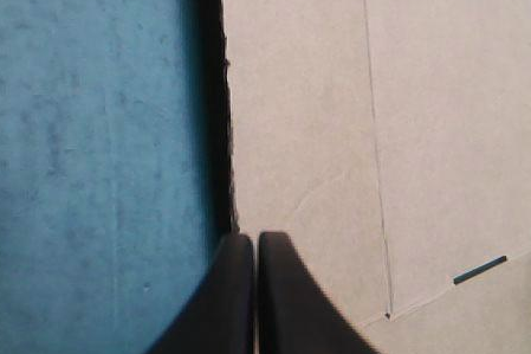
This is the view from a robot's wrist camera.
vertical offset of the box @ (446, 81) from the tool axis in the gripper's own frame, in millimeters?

23 mm down

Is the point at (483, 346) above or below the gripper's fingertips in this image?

Below

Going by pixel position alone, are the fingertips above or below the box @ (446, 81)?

Below

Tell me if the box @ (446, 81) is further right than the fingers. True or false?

True

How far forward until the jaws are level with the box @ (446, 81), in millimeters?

213 mm

